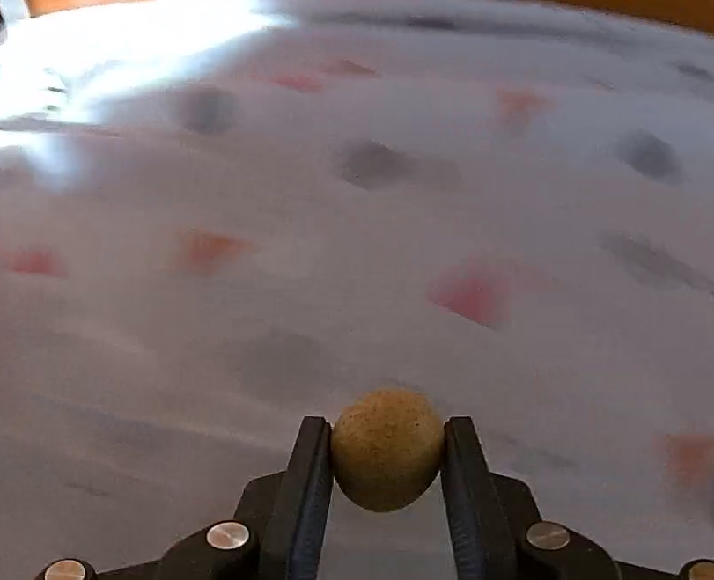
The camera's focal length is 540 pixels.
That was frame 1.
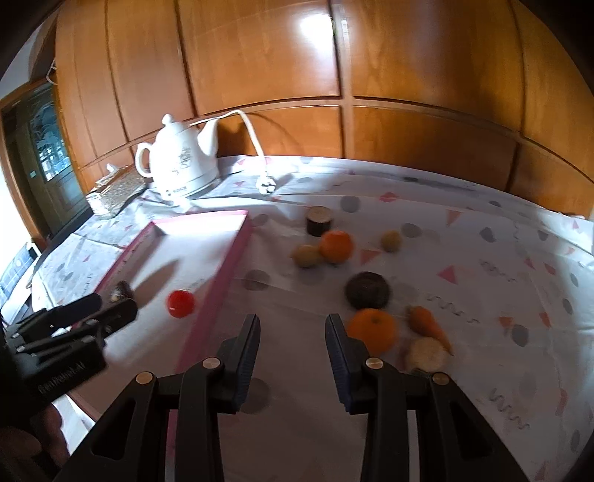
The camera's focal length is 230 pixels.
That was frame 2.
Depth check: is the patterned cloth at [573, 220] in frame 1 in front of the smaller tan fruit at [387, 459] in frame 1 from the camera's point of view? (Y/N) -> N
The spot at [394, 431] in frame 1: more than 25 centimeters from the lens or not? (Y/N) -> N
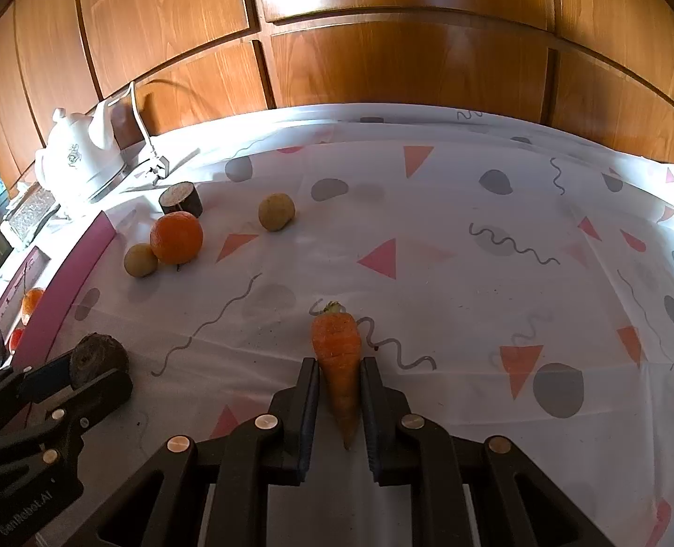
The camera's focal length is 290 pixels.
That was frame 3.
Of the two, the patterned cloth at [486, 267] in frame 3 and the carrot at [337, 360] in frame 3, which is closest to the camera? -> carrot
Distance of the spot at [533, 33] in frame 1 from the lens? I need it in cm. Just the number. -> 33
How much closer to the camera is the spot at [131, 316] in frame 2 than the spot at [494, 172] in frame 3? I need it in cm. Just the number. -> 7
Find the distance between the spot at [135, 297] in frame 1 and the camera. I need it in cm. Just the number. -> 20
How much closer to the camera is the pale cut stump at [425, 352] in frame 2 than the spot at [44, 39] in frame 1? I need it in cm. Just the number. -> 23
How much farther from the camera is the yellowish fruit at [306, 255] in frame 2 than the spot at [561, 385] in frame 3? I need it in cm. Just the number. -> 15
